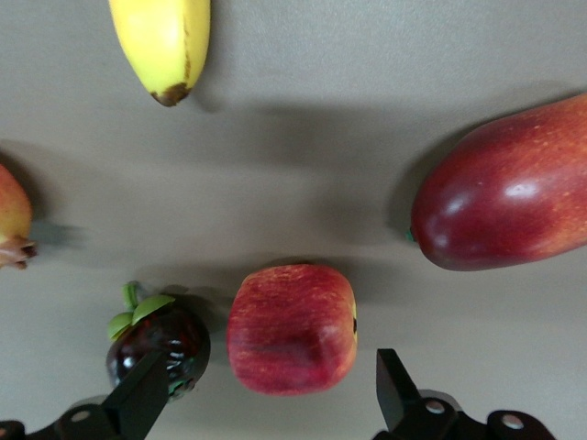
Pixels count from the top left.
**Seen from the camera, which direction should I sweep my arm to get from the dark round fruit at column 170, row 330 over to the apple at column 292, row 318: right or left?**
Right.

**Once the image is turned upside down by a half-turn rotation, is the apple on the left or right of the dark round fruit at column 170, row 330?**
Left.

